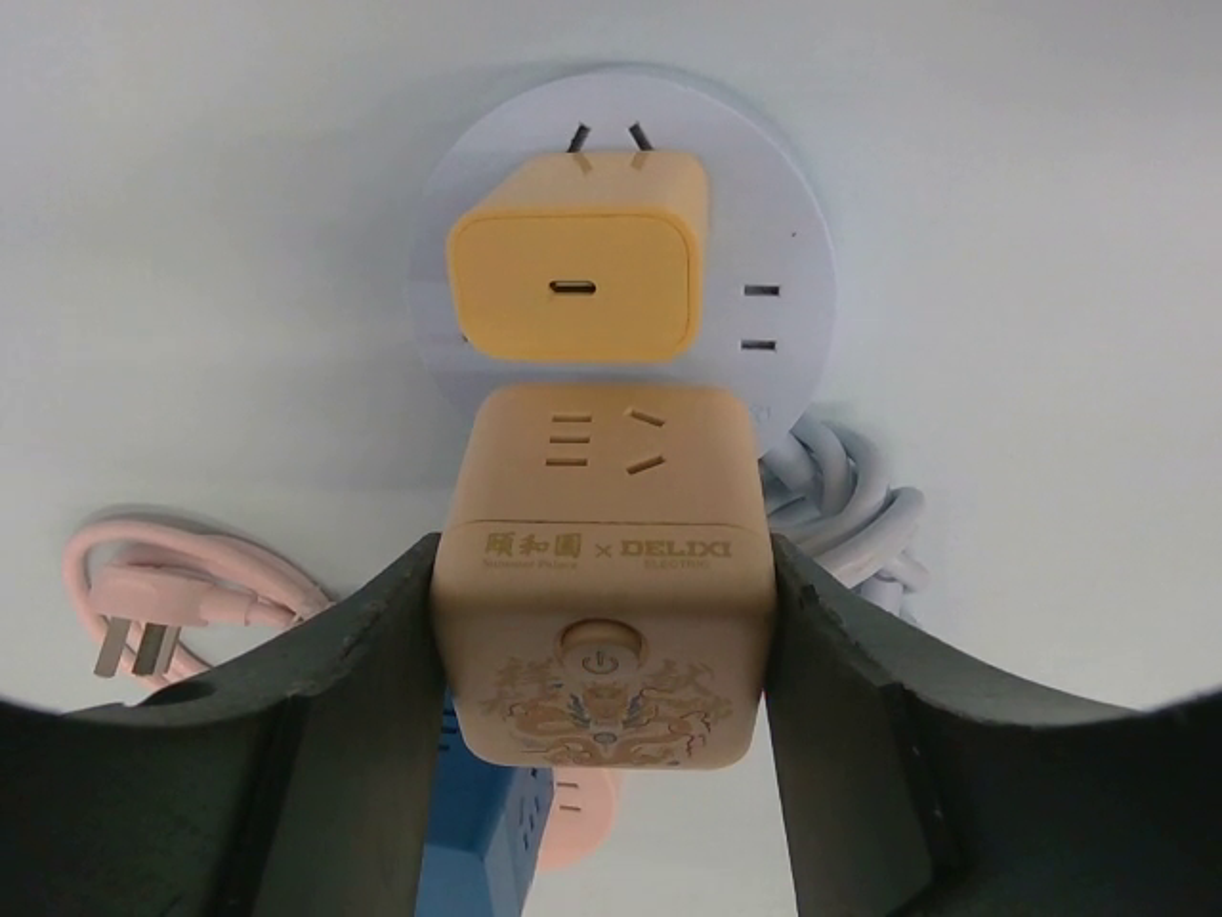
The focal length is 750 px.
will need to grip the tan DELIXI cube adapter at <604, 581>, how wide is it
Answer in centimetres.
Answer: 5.5 cm, roughly.
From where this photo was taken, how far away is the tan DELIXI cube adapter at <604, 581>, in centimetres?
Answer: Maybe 11.8 cm.
